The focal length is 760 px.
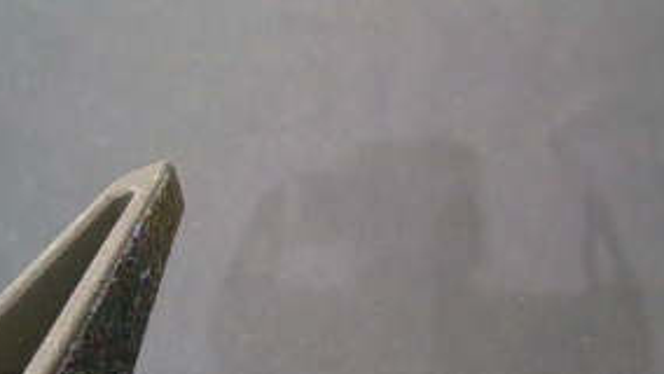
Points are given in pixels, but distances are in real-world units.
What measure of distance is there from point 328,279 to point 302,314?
0.045 ft

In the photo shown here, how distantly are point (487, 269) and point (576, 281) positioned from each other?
0.093 feet

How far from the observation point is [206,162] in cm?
26.5

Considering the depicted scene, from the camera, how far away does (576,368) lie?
22.3 cm

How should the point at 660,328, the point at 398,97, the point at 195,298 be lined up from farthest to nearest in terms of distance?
1. the point at 398,97
2. the point at 195,298
3. the point at 660,328

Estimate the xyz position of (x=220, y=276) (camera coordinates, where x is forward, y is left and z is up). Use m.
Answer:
(0.248, 0.035, -0.029)

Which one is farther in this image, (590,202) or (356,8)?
(356,8)

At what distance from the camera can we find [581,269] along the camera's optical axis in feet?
0.77

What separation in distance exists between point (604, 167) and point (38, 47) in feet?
0.68

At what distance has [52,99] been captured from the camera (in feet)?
0.93

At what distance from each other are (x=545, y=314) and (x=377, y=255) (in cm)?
5.7

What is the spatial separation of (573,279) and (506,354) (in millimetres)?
33

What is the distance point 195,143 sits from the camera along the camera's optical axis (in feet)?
0.88

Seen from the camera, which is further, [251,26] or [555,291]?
[251,26]

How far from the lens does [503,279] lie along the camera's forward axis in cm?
23.7

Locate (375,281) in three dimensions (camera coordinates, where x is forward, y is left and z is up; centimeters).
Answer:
(24.2, -1.4, -3.0)

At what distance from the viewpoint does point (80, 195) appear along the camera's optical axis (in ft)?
0.87

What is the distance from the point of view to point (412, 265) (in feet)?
0.80

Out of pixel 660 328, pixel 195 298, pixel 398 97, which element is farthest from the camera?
pixel 398 97

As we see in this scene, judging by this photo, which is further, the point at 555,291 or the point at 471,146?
the point at 471,146

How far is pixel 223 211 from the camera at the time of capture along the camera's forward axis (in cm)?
25.7

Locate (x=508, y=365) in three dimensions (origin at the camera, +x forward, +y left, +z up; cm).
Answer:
(22.6, -5.4, -5.5)

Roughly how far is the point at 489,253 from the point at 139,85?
0.454 feet
